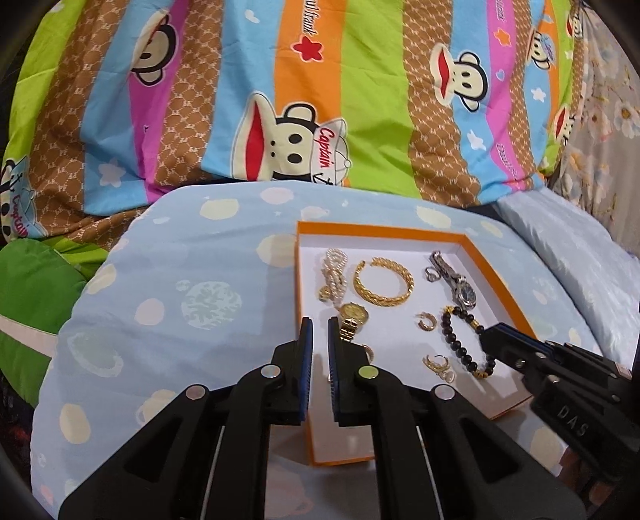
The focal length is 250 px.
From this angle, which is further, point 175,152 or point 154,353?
point 175,152

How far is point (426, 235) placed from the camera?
0.262m

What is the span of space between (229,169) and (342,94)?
0.256 meters

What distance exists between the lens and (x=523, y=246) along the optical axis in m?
0.346

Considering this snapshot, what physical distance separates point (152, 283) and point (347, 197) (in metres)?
0.280

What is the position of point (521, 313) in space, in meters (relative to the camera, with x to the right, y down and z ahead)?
(0.192, 0.050, 0.172)

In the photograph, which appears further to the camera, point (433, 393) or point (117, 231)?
point (117, 231)

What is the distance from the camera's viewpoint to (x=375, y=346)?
0.576ft

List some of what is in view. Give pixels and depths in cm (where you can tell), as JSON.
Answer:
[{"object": "light blue spotted cushion", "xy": [180, 300], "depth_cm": 18.1}, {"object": "pearl drop earring", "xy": [438, 366], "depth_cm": 16.4}, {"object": "dark bead bracelet", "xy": [457, 345]}, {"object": "gold bangle", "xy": [384, 280]}, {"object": "pearl bracelet", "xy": [334, 272]}, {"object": "ring", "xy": [431, 275]}]

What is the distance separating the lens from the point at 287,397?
2.76 inches

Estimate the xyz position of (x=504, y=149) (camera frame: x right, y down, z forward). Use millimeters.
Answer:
(522, -315, 498)

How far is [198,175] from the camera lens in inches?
14.91

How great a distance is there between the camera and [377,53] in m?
0.378

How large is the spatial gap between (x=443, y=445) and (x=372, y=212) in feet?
1.020

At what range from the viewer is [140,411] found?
0.106 m

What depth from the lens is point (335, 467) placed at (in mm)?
106

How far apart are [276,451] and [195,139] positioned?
1.540 feet

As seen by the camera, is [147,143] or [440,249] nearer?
[440,249]
